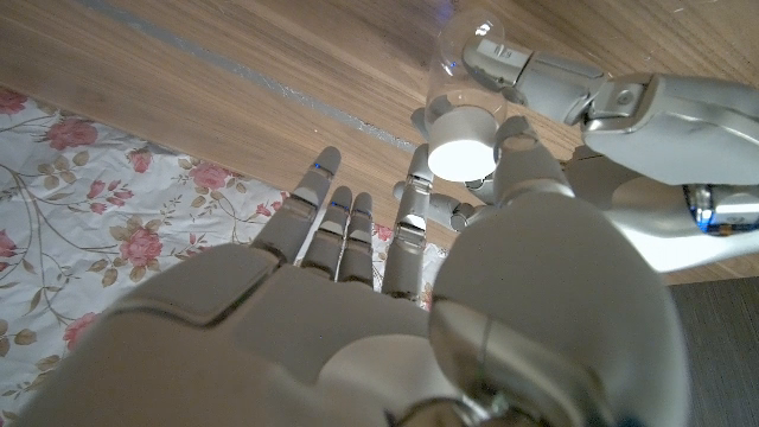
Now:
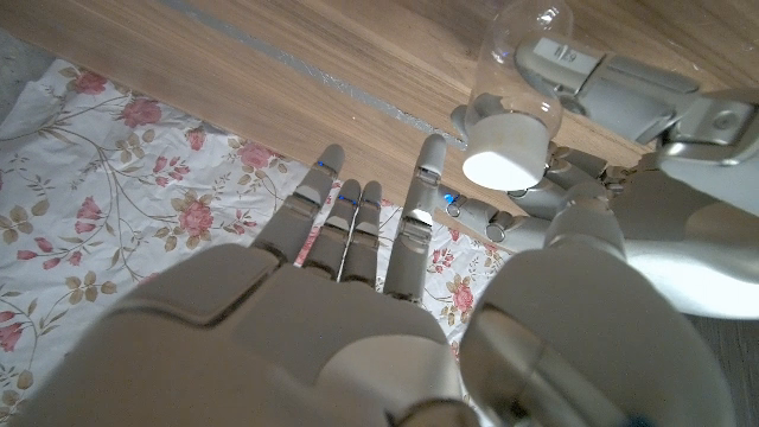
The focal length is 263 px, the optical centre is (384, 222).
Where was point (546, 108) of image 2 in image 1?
[492, 101]
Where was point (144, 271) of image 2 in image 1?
[74, 312]
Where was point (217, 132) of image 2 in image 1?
[165, 152]
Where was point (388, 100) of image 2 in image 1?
[350, 111]
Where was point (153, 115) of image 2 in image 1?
[87, 136]
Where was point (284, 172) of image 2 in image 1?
[242, 192]
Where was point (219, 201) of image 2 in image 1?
[170, 226]
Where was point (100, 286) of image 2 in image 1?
[13, 336]
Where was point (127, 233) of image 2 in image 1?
[52, 269]
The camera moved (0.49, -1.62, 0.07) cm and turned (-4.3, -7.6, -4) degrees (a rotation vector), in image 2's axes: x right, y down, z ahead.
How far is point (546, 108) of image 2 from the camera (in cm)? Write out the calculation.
Match in image 1: (492, 101)
Lens distortion: small, but non-square pixels can throw off triangulation
Estimated depth ≈ 13.5 cm
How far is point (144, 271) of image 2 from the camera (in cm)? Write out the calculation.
Match in image 1: (74, 312)
Lens distortion: small
With the camera's turn undone = (74, 312) rotated by (4.3, 7.6, 4) degrees = (147, 263)
Shift in y = 263 − 271 = -8 px, too small to triangulate
Estimated depth ≈ 44.6 cm
